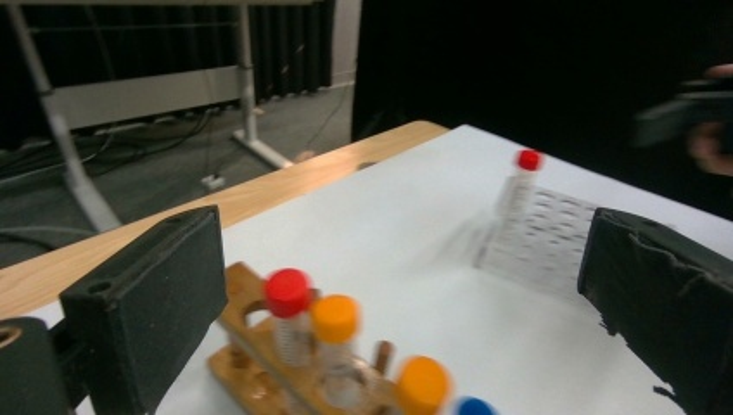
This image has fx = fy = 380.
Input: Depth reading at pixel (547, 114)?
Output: Roughly 1.154 m.
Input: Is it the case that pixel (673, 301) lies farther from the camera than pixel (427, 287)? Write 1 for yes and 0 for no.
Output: 0
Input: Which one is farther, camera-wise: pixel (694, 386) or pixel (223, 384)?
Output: Pixel (223, 384).
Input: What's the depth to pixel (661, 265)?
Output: Roughly 0.067 m.
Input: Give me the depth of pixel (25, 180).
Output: Roughly 1.499 m.
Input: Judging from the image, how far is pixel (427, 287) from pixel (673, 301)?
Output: Roughly 0.295 m.
